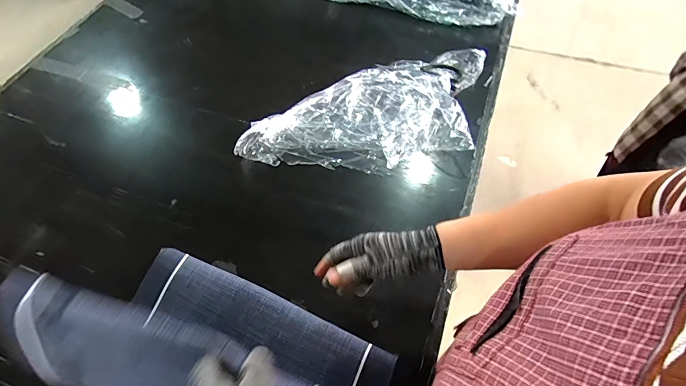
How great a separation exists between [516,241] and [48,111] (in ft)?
3.291

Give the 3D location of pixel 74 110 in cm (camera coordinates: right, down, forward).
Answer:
(-62.0, -19.0, 84.2)

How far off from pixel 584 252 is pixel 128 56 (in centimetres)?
104.5

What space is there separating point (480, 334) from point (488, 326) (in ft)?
0.040

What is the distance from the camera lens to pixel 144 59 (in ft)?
3.025

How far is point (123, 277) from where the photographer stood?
63.7 centimetres

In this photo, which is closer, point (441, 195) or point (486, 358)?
point (486, 358)

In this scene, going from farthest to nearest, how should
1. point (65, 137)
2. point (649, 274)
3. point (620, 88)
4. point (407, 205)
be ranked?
1. point (620, 88)
2. point (65, 137)
3. point (407, 205)
4. point (649, 274)

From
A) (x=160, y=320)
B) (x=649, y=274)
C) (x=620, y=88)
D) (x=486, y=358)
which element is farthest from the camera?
(x=620, y=88)

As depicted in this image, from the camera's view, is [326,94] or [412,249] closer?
[412,249]

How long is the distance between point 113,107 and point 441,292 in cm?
81.3

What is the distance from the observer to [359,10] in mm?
981

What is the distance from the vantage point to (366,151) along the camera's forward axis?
2.521 ft

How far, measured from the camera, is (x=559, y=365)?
0.246m

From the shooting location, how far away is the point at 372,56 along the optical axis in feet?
3.300

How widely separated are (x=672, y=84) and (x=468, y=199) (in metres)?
0.642

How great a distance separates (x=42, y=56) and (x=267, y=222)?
2.540 ft

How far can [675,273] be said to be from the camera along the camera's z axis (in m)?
0.224

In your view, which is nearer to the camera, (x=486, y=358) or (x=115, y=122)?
(x=486, y=358)

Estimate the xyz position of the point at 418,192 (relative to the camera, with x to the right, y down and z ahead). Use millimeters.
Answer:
(150, -2, 728)

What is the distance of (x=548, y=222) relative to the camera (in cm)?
41.2

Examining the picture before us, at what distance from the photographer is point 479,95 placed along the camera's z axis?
83.4 cm

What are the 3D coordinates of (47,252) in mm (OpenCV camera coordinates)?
(-543, 110, 669)
